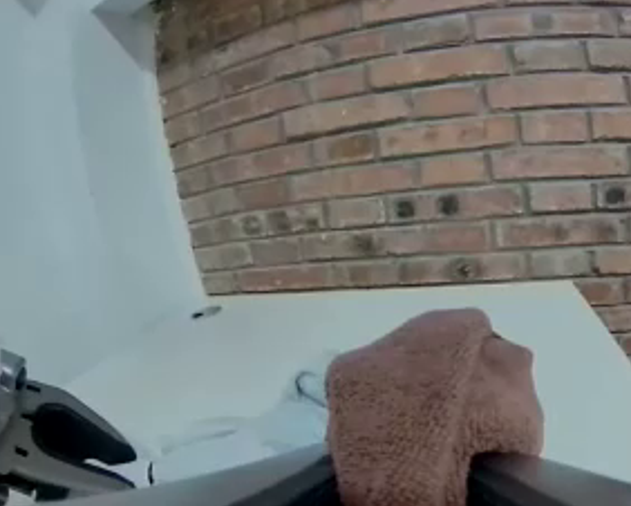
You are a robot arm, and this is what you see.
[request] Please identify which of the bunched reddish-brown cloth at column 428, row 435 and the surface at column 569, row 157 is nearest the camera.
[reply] bunched reddish-brown cloth at column 428, row 435
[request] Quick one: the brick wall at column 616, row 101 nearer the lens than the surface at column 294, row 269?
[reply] Yes.
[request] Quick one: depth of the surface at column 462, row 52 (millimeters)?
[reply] 492
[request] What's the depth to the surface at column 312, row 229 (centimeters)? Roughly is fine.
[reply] 68
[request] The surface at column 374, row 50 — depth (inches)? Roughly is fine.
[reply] 22
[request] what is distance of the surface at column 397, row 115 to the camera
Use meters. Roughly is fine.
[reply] 0.56
